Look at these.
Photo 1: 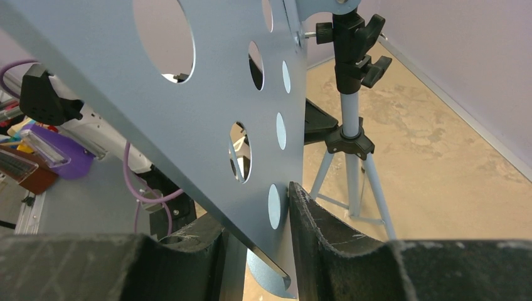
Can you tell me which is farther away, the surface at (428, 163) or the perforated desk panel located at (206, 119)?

Probably the surface at (428, 163).

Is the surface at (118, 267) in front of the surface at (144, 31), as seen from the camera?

Yep

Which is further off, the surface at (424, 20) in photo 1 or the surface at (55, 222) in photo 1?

The surface at (55, 222) in photo 1 is the farther one.

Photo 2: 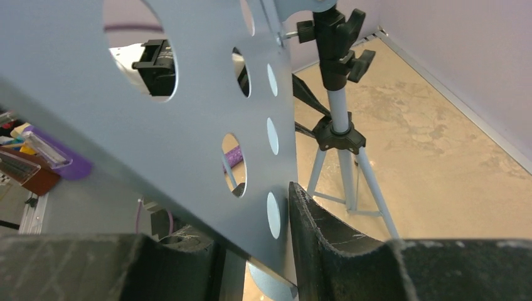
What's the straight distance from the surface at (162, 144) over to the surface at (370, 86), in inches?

Around 31.4 inches, point to point.

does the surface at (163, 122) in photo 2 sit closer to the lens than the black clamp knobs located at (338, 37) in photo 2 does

Yep

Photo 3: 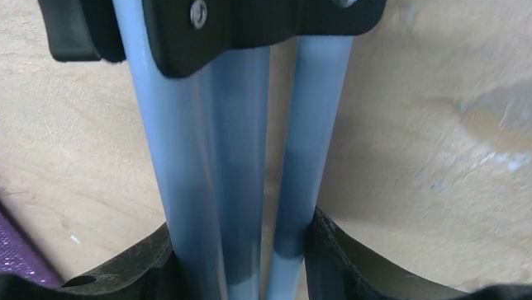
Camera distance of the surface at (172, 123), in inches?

Estimated at 2.6 inches.

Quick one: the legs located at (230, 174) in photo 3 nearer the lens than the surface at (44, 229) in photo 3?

Yep

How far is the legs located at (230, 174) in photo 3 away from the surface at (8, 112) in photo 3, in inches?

Close to 6.0 inches.

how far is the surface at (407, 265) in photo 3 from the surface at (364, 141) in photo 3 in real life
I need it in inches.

Straight line: 2.5 inches.

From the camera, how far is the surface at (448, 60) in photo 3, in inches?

4.1 inches, roughly.

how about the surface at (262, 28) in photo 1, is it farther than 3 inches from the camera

Yep

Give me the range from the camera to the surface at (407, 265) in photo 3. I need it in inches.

5.9 inches or so.

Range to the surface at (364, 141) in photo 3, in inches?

That's 4.9 inches.

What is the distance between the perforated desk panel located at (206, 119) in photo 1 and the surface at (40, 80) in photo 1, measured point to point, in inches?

My estimate is 17.8 inches.

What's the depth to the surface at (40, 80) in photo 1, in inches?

Estimated at 15.4 inches.

